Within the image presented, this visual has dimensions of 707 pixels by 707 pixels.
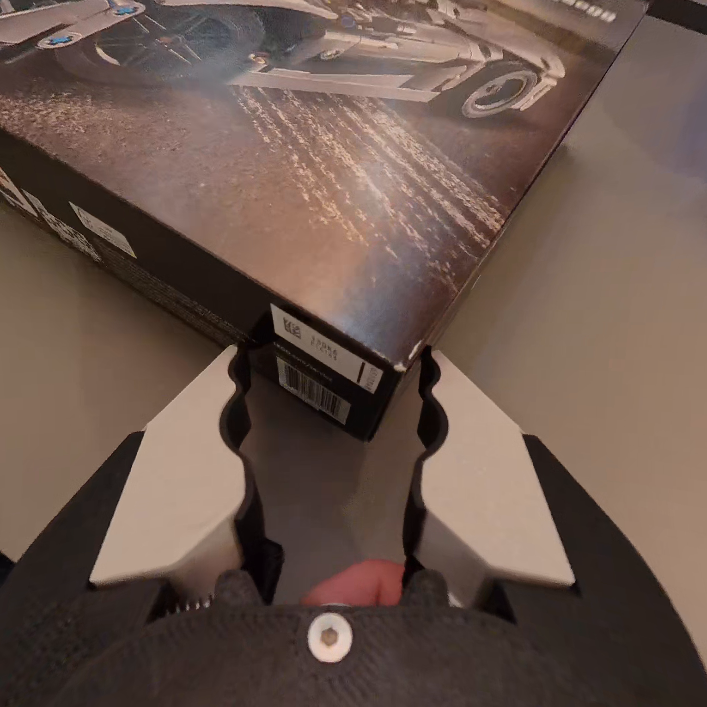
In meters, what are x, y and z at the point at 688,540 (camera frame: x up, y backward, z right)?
(-0.084, -0.167, 0.147)

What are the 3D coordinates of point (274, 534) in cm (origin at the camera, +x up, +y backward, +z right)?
(-7.8, -15.2, -3.5)

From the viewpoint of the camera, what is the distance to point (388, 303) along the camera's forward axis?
11.4cm

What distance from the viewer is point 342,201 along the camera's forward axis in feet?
0.43

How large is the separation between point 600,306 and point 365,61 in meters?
0.17

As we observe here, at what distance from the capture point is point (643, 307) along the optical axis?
221 millimetres

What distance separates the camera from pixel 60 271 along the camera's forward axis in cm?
20.0

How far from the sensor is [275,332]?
0.13 metres

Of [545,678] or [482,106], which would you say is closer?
[545,678]

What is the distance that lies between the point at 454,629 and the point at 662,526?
177 mm

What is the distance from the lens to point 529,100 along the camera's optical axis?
0.560 feet

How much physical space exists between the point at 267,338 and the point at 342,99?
0.336 ft

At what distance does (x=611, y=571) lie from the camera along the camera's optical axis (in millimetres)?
61

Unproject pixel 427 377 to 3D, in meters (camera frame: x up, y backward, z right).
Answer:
(-0.009, -0.125, 0.024)

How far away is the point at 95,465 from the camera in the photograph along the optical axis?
0.517ft

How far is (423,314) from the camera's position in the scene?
114 millimetres

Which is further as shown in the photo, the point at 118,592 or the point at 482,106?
the point at 482,106

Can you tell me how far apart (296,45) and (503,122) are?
95 mm

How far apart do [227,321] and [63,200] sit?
0.08 m

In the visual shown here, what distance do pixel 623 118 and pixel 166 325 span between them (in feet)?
1.13
